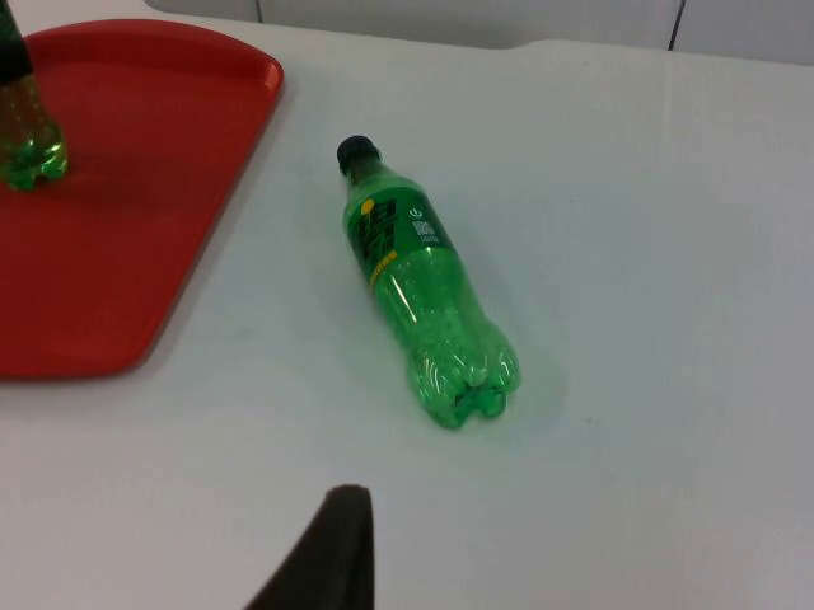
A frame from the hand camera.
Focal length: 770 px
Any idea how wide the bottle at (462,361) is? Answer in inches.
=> About 2 in
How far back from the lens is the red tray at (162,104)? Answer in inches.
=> About 26 in
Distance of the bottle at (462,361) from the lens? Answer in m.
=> About 0.44 m
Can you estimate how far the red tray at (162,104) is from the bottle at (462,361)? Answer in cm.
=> About 39 cm
